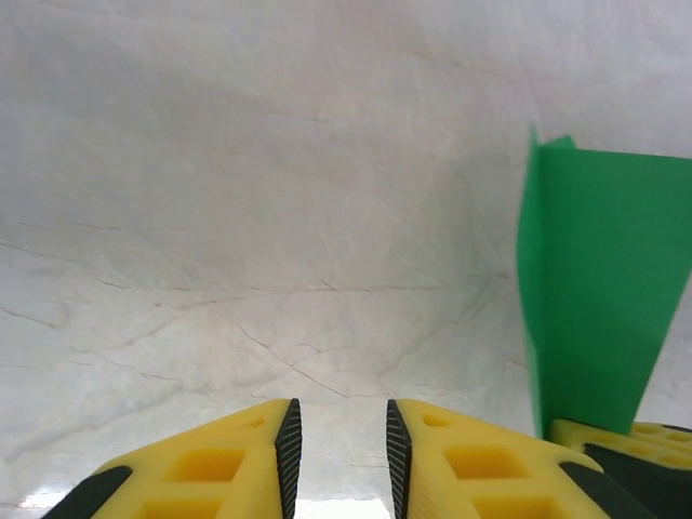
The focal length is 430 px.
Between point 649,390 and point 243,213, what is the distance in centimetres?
26.0

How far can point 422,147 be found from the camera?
21.7 centimetres

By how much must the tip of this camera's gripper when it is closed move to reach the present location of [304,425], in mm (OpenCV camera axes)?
(-17, 40, 100)

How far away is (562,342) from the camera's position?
165 mm

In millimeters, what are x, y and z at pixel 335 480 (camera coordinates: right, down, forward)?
(-2, 102, 196)

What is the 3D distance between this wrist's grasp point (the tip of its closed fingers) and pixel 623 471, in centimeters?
9.5

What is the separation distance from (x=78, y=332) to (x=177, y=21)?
0.139 m

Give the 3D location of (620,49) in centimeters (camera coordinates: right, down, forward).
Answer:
(17.4, -13.1, 26.0)

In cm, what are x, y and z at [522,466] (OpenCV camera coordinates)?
(2.7, 3.1, 6.3)

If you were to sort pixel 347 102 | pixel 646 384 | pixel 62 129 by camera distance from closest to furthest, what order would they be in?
1. pixel 646 384
2. pixel 62 129
3. pixel 347 102

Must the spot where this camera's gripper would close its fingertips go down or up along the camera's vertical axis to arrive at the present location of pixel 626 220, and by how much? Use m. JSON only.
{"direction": "up", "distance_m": 0.049}

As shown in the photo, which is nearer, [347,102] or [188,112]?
[188,112]

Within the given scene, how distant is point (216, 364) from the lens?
183 millimetres

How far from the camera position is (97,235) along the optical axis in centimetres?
17.2

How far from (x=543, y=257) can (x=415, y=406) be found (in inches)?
4.47

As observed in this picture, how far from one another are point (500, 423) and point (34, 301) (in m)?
0.224

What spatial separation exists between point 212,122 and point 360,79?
7.5 centimetres

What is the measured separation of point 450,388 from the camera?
0.216m

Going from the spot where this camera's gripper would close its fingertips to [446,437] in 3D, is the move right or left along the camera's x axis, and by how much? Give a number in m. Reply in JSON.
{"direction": "right", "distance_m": 0.017}

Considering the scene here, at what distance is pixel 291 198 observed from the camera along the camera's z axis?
19.6cm

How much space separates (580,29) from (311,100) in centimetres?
17.6

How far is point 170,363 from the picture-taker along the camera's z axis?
178 mm

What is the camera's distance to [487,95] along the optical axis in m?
0.230

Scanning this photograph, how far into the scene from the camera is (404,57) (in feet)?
0.709

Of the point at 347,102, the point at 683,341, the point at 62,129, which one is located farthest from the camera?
the point at 683,341

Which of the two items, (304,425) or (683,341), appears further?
(683,341)
